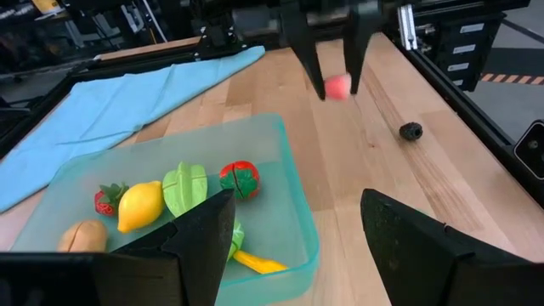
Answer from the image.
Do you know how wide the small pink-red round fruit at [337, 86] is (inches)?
Maybe 1.0 in.
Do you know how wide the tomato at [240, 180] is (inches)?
Maybe 1.7 in.
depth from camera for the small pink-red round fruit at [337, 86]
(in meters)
About 0.284 m from the camera.
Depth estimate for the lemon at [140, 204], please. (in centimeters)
Somewhere near 28.7 cm.
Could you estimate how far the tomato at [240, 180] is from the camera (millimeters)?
Around 288 mm.
